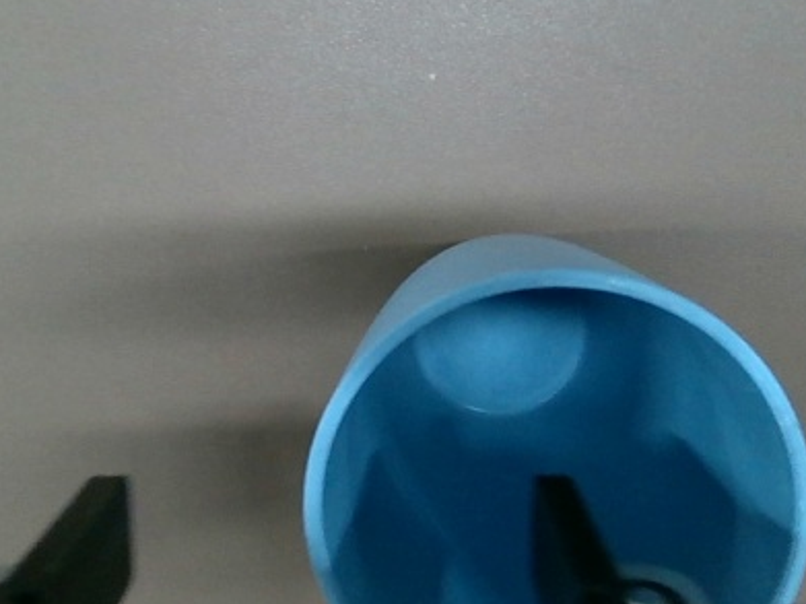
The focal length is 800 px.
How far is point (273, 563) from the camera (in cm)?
24.2
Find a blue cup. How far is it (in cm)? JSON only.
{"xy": [524, 357], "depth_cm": 22.8}
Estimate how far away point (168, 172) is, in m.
0.226
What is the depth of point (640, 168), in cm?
22.0
